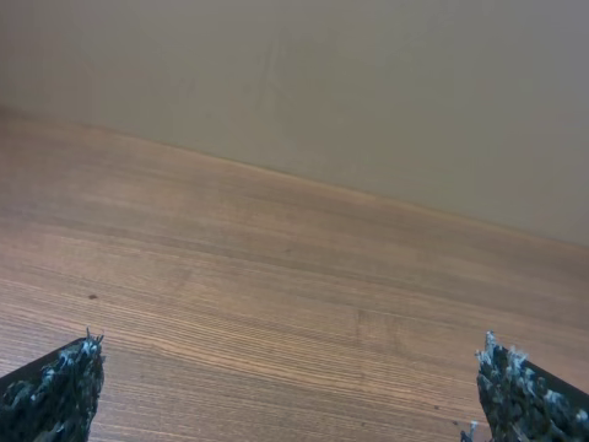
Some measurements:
> How much distance separates the camera from point (15,362)? Roughly is fine.
around 258mm
> i need the depth for point (498,335)
Roughly is fine.
around 397mm
> Tell me which of point (259,128) and point (60,378) sits nearer to the lens.
point (60,378)
> Point (470,60) and point (55,321): which one is nearer to the camera?
point (55,321)
